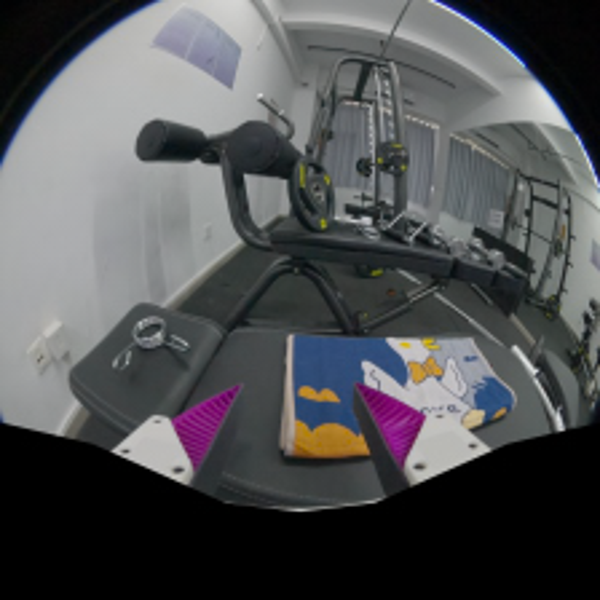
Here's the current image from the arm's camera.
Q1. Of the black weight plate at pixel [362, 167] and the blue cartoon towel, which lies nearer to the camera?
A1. blue cartoon towel

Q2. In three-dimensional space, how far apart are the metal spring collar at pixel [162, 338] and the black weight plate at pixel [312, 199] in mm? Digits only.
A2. 579

